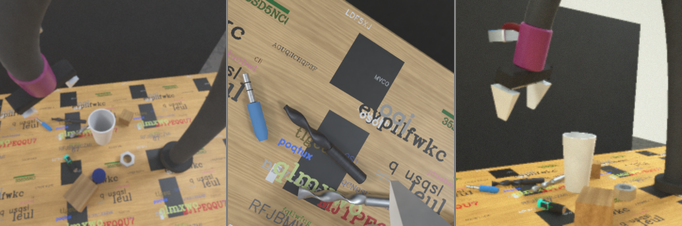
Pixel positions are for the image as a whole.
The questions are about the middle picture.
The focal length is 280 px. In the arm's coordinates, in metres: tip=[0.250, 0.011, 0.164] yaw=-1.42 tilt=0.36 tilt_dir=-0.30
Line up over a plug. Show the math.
Plug: pixel (255, 111)
Where the gripper would land: (306, 148)
Error right in the picture ≈ -0.047 m
Error up in the picture ≈ 0.039 m
Picture right, in the arm's axes = (cos(yaw), sin(yaw)) = (cos(-1.42), sin(-1.42)) = (0.150, -0.989)
Picture up, in the arm's axes = (-sin(yaw), cos(yaw)) = (0.989, 0.150)
Move = error right × picture right + error up × picture up = -0.047 × (0.150, -0.989) + 0.039 × (0.989, 0.150) = (0.032, 0.052) m
Goal = tip + move = (0.250, 0.011) + (0.032, 0.052) = (0.282, 0.063) m
Distance to move = √(0.032² + 0.052²) = 0.061 m
Already lined up (within 0.02 m)? 0.061 ≥ 0.02, so no
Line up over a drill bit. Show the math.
Drill bit: pixel (327, 145)
Where the gripper would land: (306, 148)
Error right in the picture ≈ 0.021 m
Error up in the picture ≈ 0.004 m
Picture right, in the arm's axes = (cos(yaw), sin(yaw)) = (cos(-1.42), sin(-1.42)) = (0.150, -0.989)
Picture up, in the arm's axes = (-sin(yaw), cos(yaw)) = (0.989, 0.150)
Move = error right × picture right + error up × picture up = 0.021 × (0.150, -0.989) + 0.004 × (0.989, 0.150) = (0.007, -0.020) m
Goal = tip + move = (0.250, 0.011) + (0.007, -0.020) = (0.257, -0.009) m
Distance to move = √(0.007² + (-0.020)²) = 0.021 m
Already lined up (within 0.02 m)? 0.021 ≥ 0.02, so no
